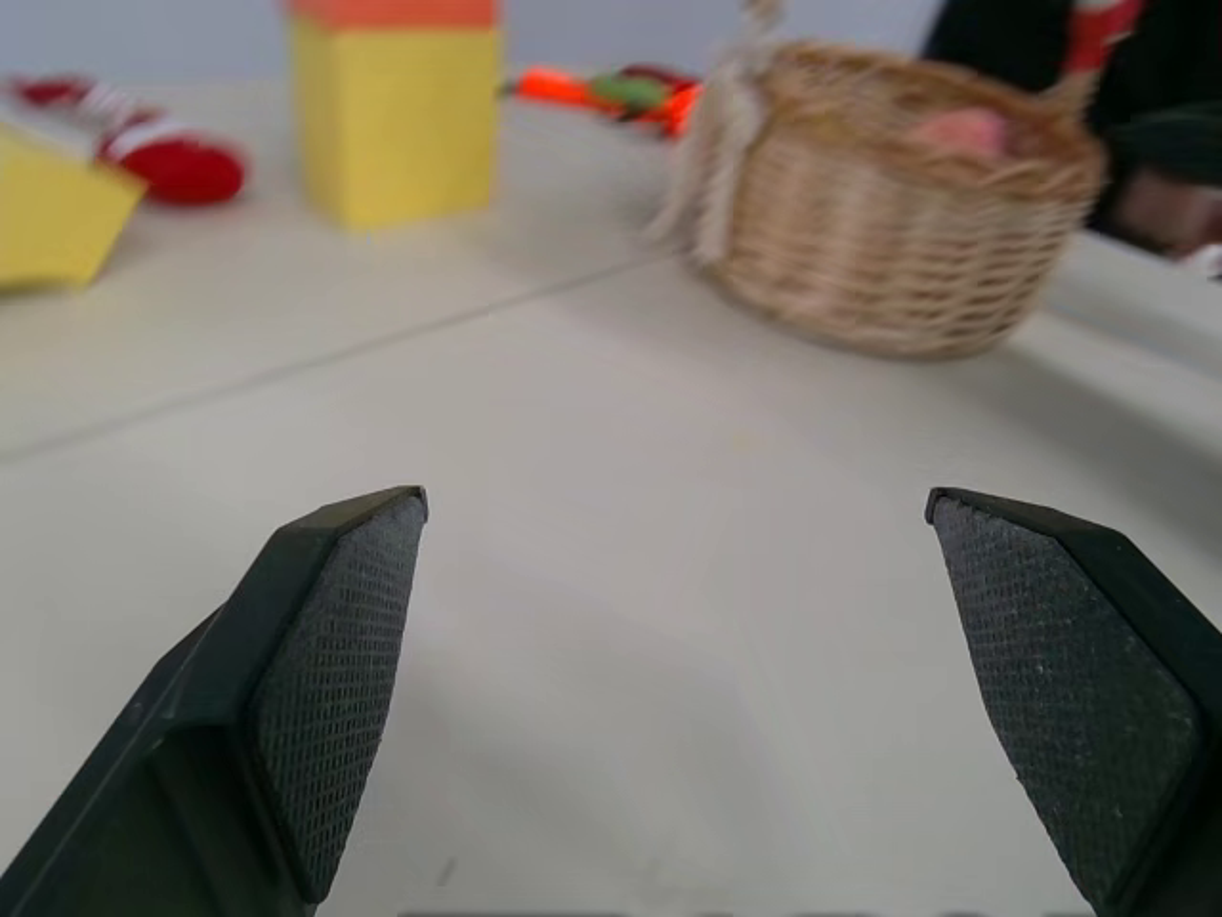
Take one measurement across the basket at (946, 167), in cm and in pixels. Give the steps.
Actual size ≈ 19.6 cm
Edge pixels: (686, 122), (1098, 194)
Apparent size = √((1098 − 686)² + (194 − 122)²) = 418 px
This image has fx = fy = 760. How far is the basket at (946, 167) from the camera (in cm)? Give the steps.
Distance from the camera = focal length × actual size / apparent size = 760 × 19.6 / 418 = 35.6 cm
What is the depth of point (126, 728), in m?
0.057
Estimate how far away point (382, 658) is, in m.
0.087
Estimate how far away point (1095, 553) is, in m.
0.073
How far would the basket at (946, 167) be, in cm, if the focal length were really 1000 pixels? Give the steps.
Distance from the camera = focal length × actual size / apparent size = 1000 × 19.6 / 418 = 46.9 cm
